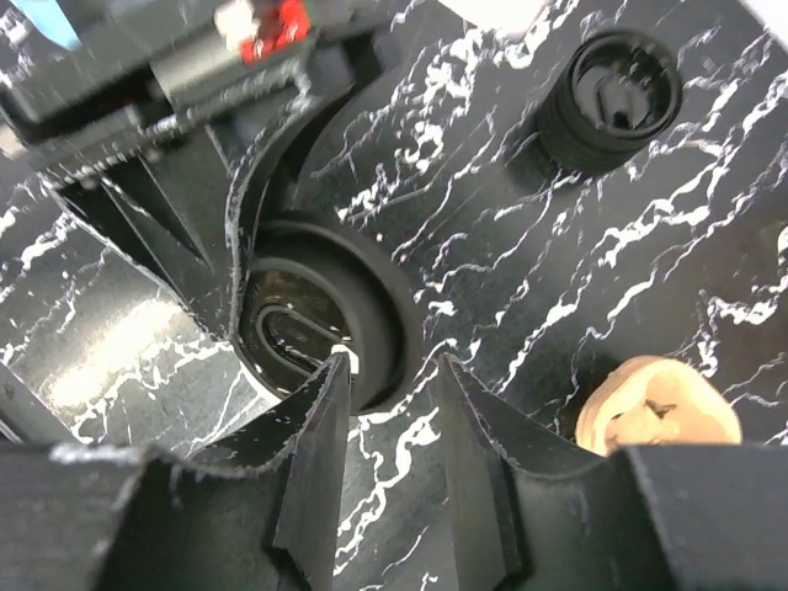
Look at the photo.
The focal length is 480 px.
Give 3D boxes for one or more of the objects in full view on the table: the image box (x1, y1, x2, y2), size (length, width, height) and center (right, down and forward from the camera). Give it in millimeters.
- black ribbed cylinder: [536, 31, 682, 175], [95, 85, 82], [166, -150, 393] mm

